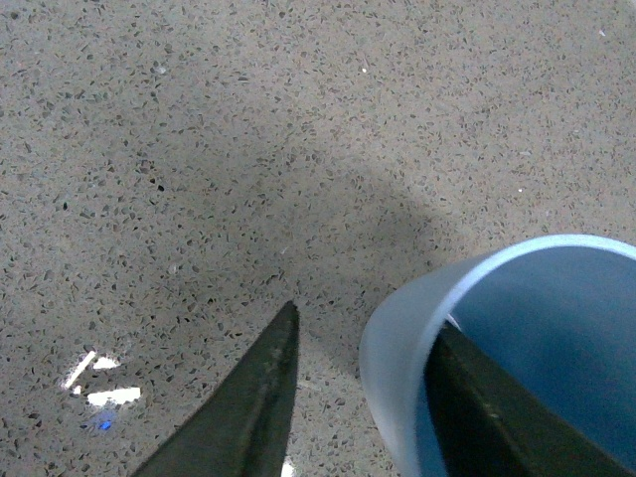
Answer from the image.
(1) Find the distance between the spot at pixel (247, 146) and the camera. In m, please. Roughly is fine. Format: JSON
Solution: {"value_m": 0.17}
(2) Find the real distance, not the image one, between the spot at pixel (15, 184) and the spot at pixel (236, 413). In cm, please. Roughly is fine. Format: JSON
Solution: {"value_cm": 13}
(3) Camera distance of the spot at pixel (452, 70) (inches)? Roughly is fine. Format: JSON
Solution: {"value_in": 8}
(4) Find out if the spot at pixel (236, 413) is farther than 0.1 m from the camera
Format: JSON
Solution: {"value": false}
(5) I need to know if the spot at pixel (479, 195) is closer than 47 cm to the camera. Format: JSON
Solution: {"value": true}
